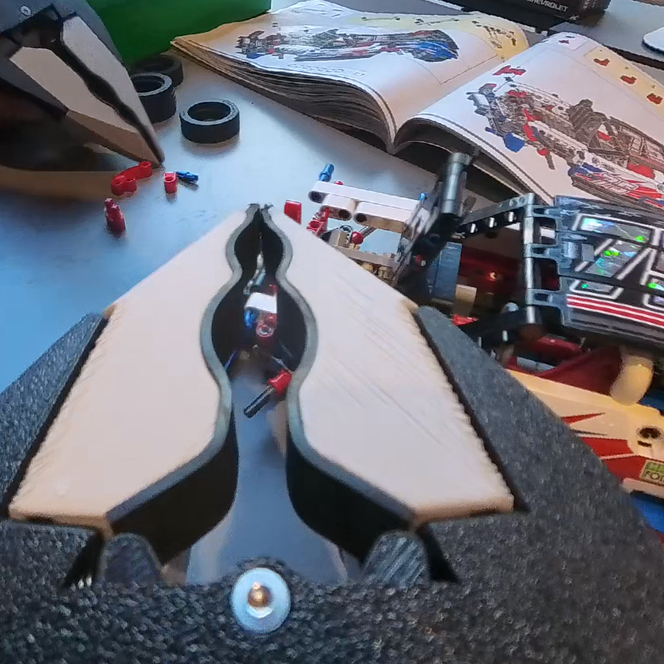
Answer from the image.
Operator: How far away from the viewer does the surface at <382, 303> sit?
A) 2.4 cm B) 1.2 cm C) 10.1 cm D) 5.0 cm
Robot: C)
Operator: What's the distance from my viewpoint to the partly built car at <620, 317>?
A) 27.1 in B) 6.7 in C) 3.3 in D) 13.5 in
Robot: B)
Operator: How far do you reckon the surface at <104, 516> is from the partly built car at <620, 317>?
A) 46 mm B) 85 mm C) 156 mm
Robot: C)
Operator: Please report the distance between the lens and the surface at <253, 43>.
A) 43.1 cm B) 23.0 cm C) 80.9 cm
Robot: A)
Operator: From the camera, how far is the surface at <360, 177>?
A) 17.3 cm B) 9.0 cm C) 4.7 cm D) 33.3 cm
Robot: D)
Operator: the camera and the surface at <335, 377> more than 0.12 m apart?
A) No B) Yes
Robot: A)
